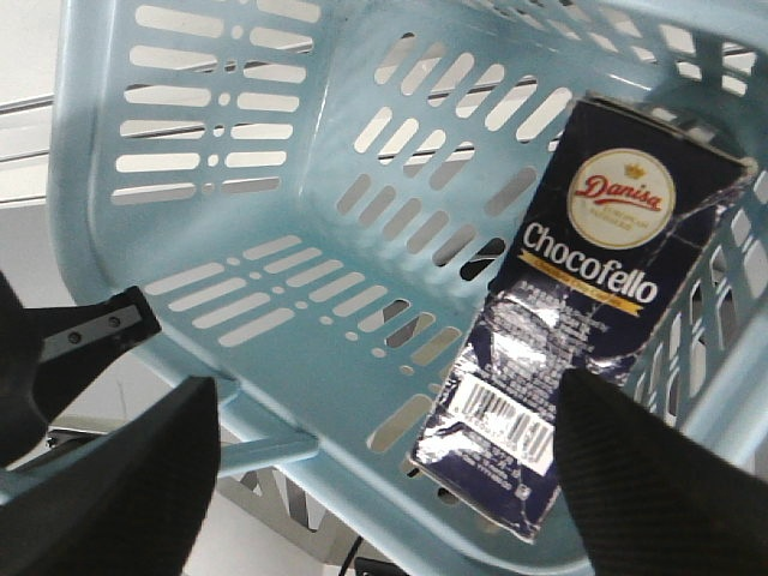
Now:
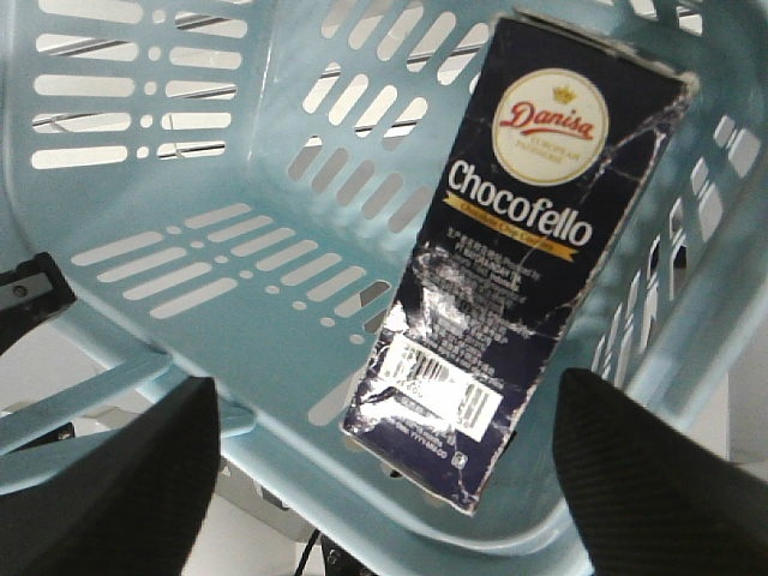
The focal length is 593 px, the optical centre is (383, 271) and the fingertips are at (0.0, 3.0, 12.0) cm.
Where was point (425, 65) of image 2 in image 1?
[473, 112]
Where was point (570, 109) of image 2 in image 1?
[640, 184]
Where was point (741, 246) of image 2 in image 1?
out of view
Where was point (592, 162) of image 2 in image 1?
[659, 231]
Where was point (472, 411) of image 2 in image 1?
[537, 447]
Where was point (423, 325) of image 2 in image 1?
[492, 367]
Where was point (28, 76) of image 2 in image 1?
[115, 121]
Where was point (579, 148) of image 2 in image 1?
[647, 218]
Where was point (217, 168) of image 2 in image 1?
[271, 202]
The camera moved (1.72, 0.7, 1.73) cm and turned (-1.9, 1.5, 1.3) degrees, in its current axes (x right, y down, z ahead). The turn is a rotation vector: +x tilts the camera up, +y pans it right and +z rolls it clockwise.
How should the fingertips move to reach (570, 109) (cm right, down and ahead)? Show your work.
In image 1: (640, 184)
Lens distortion: small
Without the rotation = (640, 184) rotated by (1.9, -1.5, -1.3) degrees = (621, 159)
Disparity in x = 621 - 570 = 51 px
Pixels from centre = 621 - 383 = 238 px
Depth = (focal length · move right - pixels from centre · move ahead) / disparity = (593 · 1.72 - 238 · 1.73) / 51 = (1019.96 - 411.74) / 51 = 608.22 / 51 = 11.9 cm
Right of the camera = (x - centre x) · depth / focal length = (570 - 383) · 11.9 / 593 = 3.8 cm
Down from the camera = (y - centre y) · depth / focal length = (109 - 271) · 11.9 / 593 = -3.3 cm
Offset = (right, down, depth) - fingertips = (3.8, -3.3, 11.9) - (0.0, 3.0, 12.0) = (3.8, -6.3, -0.1) cm
Between the fingers? no
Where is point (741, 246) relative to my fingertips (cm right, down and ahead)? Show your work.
In image 1: out of view, so can't triangulate
Depth ≈ 12.7 cm
Right of the camera = (x - centre x) · depth / focal length = (741 - 383) · 12.7 / 593 = 7.7 cm
Down from the camera = (y - centre y) · depth / focal length = (246 - 271) · 12.7 / 593 = -0.5 cm
Offset = (right, down, depth) - fingertips = (7.7, -0.5, 12.7) - (0.0, 3.0, 12.0) = (7.7, -3.5, 0.7) cm
Between the fingers? no
